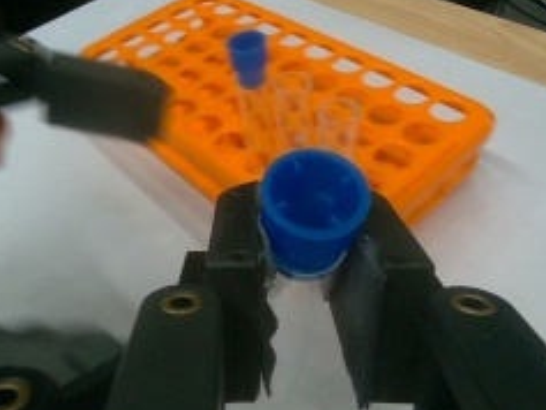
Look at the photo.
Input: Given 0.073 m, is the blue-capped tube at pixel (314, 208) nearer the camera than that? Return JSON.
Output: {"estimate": false}
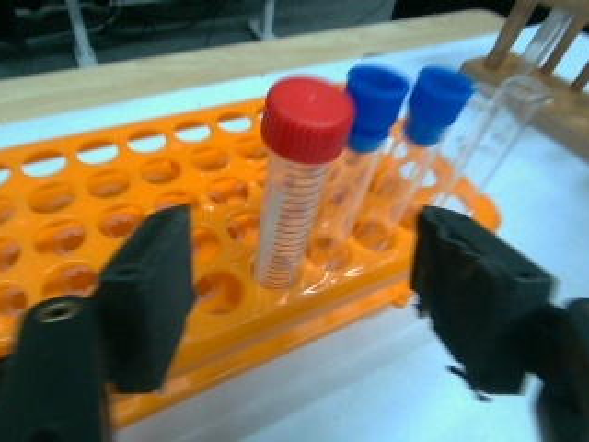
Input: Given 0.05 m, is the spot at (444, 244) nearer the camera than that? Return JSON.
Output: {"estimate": false}
